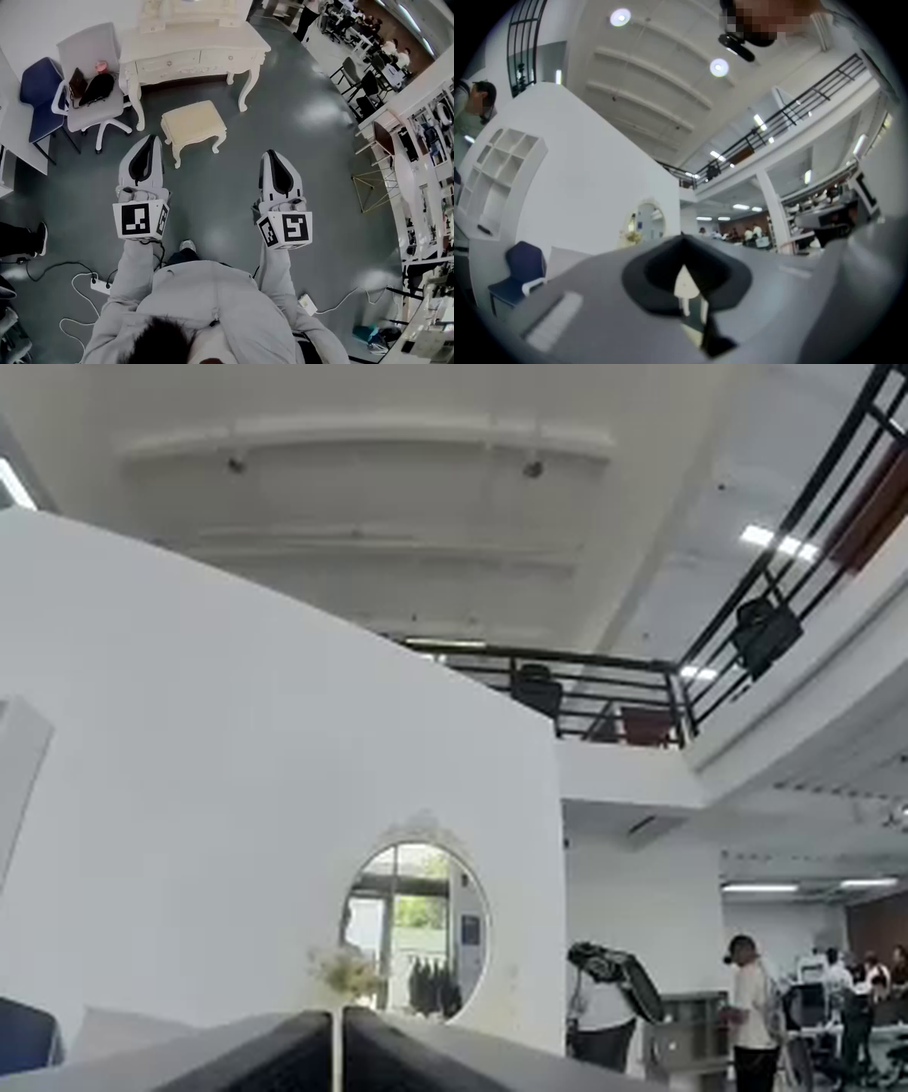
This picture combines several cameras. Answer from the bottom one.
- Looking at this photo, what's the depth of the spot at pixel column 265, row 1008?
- Roughly 1.10 m
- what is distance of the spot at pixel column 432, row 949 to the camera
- Roughly 1.28 m
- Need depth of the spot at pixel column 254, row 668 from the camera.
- Roughly 1.66 m
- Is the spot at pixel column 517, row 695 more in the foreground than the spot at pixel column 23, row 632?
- No
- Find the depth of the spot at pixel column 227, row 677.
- Roughly 1.63 m
